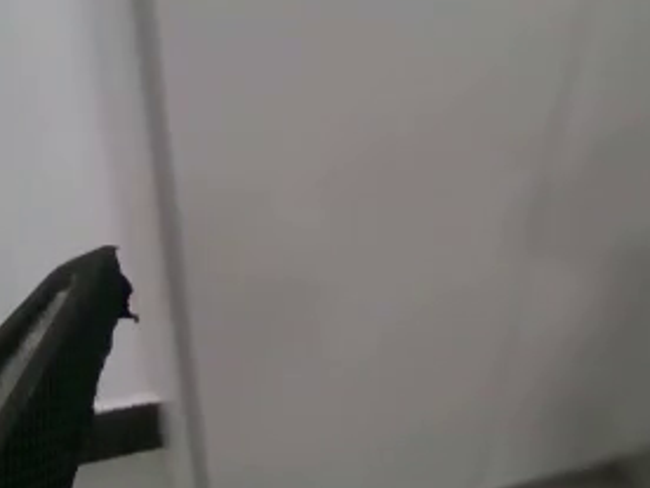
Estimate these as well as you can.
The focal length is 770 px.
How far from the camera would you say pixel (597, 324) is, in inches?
24.4
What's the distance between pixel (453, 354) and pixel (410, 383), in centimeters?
3.9
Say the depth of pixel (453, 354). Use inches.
22.8
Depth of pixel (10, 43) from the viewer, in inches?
23.8
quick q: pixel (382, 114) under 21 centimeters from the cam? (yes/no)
no
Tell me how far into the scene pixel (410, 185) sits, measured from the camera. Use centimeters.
47.1
